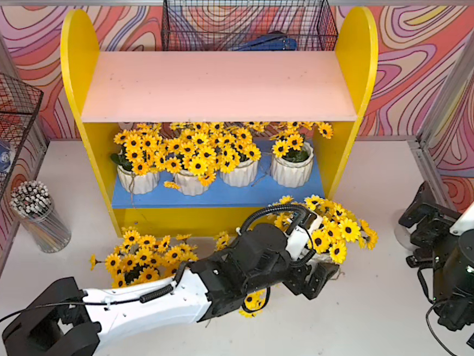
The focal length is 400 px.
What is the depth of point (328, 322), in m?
0.88
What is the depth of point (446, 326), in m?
0.51
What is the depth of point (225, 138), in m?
0.84
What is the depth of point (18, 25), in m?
0.97
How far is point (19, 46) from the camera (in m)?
1.01
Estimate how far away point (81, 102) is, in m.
0.73
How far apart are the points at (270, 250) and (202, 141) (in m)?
0.32
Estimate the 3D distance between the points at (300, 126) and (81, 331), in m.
0.57
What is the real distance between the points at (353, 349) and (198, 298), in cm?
46.9
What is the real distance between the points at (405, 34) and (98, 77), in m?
0.77
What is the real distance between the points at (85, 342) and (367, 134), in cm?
109.1
